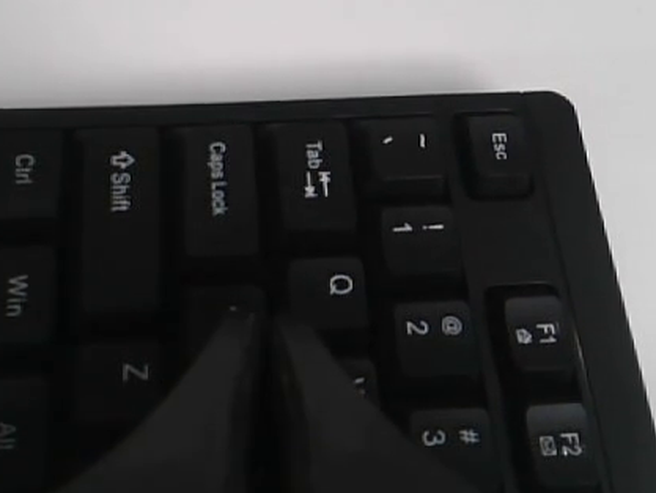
1. Check whether the end effector's approach axis comes within 20 mm of the keyboard at [71, 249]. Answer yes or no.
No
2. hand lined up w/ the key at [120, 159] to within 20 mm? Answer yes or no.
No
3. find the forward offset of the key at [120, 159] from the fingertips along the gripper's pointing direction
Give it in mm. A rough figure will do.
Approx. 44 mm
4. How far ahead of the fingertips, in the direction they point, is the keyboard at [71, 249] in mm? A rough figure will do.
Approx. 32 mm
